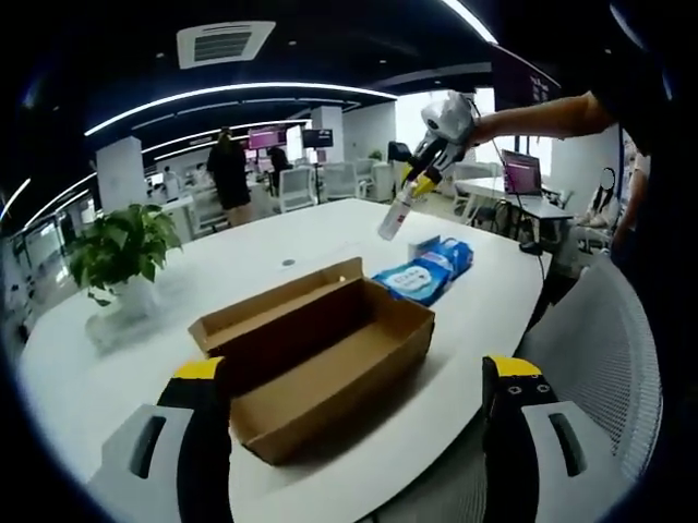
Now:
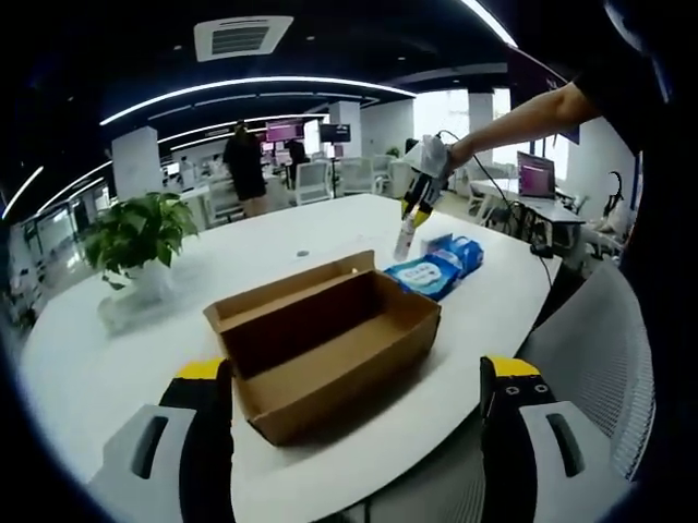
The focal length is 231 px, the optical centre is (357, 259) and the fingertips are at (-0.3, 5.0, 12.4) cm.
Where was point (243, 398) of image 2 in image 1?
[236, 419]
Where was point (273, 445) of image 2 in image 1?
[270, 464]
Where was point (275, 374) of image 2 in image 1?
[267, 390]
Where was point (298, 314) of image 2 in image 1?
[286, 326]
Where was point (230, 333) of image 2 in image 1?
[217, 351]
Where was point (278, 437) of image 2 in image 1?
[275, 456]
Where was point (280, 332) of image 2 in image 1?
[269, 347]
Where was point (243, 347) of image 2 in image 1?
[232, 364]
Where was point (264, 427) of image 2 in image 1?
[260, 448]
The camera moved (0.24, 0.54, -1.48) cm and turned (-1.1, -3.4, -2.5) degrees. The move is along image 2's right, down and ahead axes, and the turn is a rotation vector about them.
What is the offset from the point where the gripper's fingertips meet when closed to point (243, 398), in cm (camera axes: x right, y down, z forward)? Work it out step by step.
In image 1: (236, 419)
Lens distortion: too large to triangulate
Depth by eye ≈ 20.4 cm
Right of the camera ≈ -13.0 cm
Down from the camera ≈ 15.8 cm
Offset = (right, down, depth) − fingertips = (-13.0, 15.8, 20.4) − (-0.3, 5.0, 12.4) = (-12.7, 10.8, 8.0) cm
Between the fingers? no
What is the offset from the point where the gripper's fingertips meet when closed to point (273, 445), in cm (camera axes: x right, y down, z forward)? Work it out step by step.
In image 1: (270, 464)
Lens distortion: too large to triangulate
Depth by eye ≈ 20.3 cm
Right of the camera ≈ -10.5 cm
Down from the camera ≈ 23.1 cm
Offset = (right, down, depth) − fingertips = (-10.5, 23.1, 20.3) − (-0.3, 5.0, 12.4) = (-10.2, 18.1, 7.9) cm
Between the fingers? no
